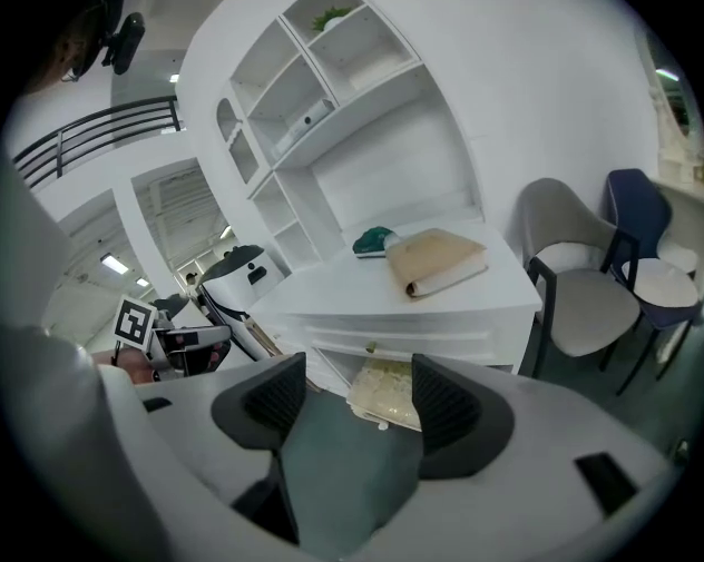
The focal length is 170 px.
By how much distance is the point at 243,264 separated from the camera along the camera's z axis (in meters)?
1.069

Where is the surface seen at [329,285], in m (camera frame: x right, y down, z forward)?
(-0.076, 0.015, 0.553)

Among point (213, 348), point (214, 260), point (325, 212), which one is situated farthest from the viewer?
point (214, 260)

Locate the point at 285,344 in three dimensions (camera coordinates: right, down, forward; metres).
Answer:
(-0.312, 0.300, 0.740)

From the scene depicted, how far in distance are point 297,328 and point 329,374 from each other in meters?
0.318

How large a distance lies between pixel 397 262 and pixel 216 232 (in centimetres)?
680.6

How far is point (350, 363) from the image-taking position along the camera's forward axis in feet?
2.311

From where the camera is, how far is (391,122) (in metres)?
0.527

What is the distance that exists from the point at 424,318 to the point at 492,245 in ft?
0.829

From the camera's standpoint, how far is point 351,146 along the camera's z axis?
659 millimetres

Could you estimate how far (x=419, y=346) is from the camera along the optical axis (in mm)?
316

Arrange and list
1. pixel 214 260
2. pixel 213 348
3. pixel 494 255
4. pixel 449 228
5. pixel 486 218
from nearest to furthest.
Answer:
pixel 213 348 < pixel 494 255 < pixel 486 218 < pixel 449 228 < pixel 214 260

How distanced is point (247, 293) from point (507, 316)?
1296 mm

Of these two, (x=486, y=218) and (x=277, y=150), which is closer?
(x=486, y=218)

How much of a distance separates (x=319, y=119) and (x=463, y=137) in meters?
0.467

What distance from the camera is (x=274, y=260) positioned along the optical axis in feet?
4.838

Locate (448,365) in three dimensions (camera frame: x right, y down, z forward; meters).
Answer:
(0.046, 0.041, 0.069)

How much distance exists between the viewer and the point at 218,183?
1.245m

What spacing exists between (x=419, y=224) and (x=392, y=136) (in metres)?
0.403

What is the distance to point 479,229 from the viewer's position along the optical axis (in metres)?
0.401

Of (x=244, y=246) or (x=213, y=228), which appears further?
(x=213, y=228)

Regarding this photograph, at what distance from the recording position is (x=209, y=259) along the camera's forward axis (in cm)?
548.4

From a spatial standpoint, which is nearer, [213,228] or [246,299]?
[246,299]
